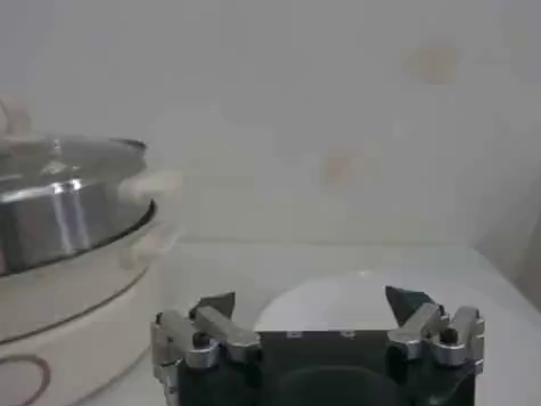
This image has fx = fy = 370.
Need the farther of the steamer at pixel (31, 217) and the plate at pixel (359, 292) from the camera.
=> the plate
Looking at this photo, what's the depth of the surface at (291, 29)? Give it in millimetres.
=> 604 mm
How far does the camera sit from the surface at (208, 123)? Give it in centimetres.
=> 66.4 cm
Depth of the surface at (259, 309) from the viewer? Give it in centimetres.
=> 49.6 cm
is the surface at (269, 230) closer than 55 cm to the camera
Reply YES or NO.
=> NO
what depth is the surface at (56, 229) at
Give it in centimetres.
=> 30.5 cm
